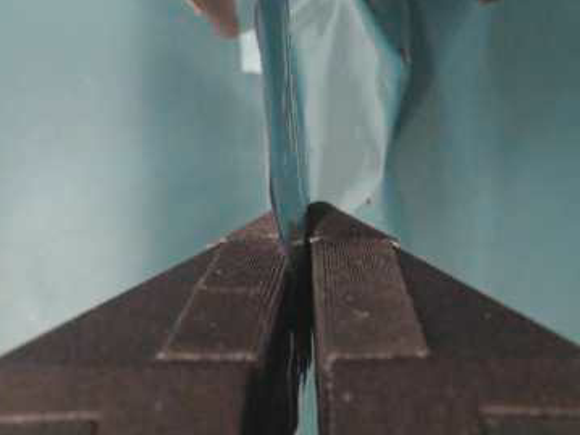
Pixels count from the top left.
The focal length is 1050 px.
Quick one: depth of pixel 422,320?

Pixel 422,320 has a depth from the camera of 0.10 metres.

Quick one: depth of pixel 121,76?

Pixel 121,76 has a depth from the camera of 0.29 metres.

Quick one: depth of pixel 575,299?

Pixel 575,299 has a depth from the camera of 0.32 metres.

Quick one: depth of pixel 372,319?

Pixel 372,319 has a depth from the camera of 0.10 metres.

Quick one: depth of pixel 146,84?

Pixel 146,84 has a depth from the camera of 0.29 metres.

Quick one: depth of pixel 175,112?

Pixel 175,112 has a depth from the camera of 0.29 metres.

